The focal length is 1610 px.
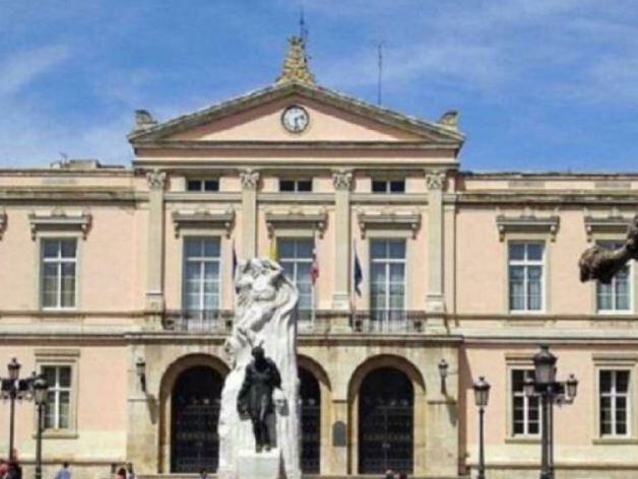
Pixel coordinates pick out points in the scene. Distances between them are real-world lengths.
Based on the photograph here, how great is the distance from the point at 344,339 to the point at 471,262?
5.74 meters

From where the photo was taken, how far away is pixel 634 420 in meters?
58.5

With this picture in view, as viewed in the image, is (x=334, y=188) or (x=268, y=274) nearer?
(x=268, y=274)

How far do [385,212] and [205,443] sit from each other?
10651mm

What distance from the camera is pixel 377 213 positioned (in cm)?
5901

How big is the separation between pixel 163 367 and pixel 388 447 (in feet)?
28.2

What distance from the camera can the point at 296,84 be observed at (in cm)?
5901

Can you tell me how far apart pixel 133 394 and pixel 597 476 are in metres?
17.0

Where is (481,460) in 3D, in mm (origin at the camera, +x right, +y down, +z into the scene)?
(3826, 5214, 37888)

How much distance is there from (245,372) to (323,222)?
1180 inches

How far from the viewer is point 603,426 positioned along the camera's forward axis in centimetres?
5867

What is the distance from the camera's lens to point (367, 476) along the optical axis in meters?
56.5

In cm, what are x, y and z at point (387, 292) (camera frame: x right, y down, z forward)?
(252, 196, 5911)

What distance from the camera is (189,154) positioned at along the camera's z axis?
5915 centimetres

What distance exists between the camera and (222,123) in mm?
59218

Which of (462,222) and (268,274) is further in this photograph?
(462,222)

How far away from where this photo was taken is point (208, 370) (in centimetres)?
5829

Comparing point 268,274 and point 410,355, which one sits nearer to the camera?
point 268,274

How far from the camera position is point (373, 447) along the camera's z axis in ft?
190

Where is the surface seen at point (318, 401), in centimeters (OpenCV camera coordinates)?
(-2, 582, 5778)

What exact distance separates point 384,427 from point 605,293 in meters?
9.53
